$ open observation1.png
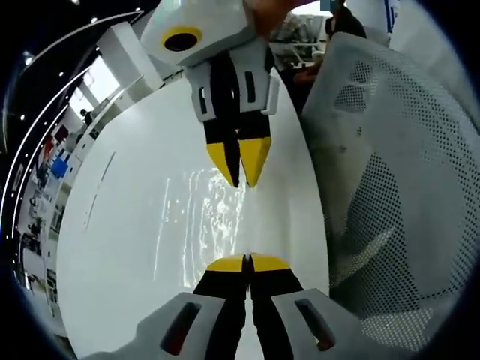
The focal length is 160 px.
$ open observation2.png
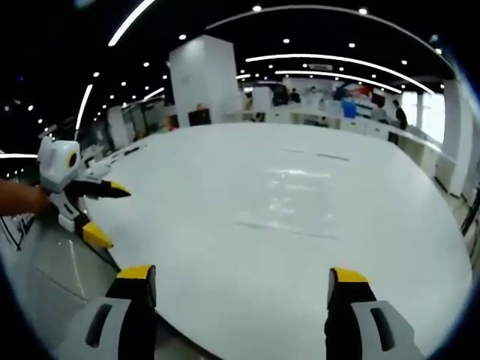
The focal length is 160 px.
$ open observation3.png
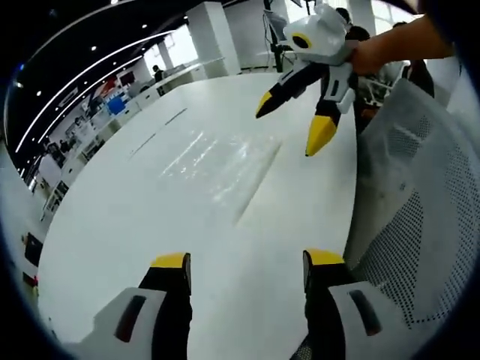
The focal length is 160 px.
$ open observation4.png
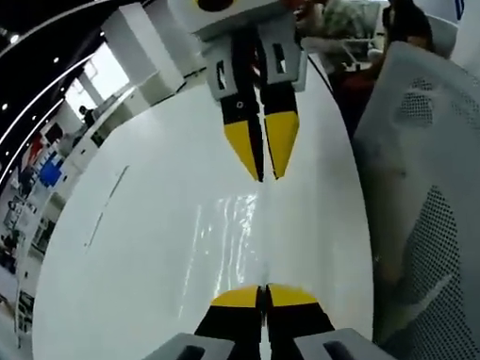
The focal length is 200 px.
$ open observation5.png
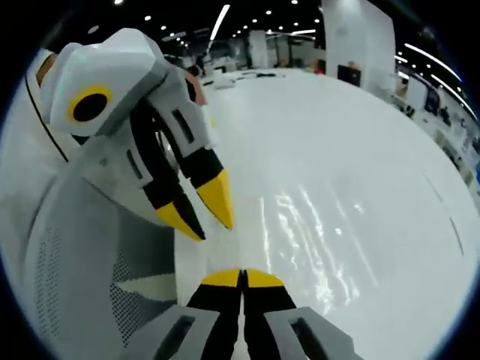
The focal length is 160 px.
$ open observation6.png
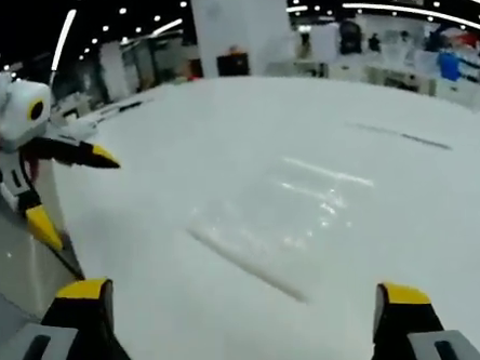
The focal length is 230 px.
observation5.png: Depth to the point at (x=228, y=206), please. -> Roughly 12.3 cm.
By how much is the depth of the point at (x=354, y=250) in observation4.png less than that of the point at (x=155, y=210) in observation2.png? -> 14.2 cm.
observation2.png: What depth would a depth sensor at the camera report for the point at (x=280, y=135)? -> Roughly 73.4 cm.
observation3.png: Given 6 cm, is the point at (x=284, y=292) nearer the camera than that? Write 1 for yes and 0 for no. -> 0
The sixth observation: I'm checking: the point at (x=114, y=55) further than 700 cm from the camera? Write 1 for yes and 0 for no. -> 0
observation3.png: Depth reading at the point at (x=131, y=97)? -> Roughly 296.4 cm.
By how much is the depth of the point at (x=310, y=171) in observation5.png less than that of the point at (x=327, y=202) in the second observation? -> 3.9 cm.
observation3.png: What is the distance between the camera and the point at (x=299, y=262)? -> Roughly 15.2 cm.
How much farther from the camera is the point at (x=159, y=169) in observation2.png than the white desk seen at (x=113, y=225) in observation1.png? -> 27.4 cm.
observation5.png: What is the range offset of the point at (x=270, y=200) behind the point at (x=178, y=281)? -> Roughly 6.2 cm.
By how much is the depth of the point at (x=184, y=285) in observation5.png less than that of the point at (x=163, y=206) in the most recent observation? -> 16.3 cm.
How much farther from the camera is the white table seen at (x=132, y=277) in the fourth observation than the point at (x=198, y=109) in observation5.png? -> 17.1 cm.
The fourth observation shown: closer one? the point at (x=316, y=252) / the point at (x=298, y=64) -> The point at (x=298, y=64).
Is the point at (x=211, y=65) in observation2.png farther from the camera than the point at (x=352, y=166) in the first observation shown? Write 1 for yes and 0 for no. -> 1
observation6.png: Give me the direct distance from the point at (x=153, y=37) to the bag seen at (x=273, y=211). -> Roughly 545.2 cm.
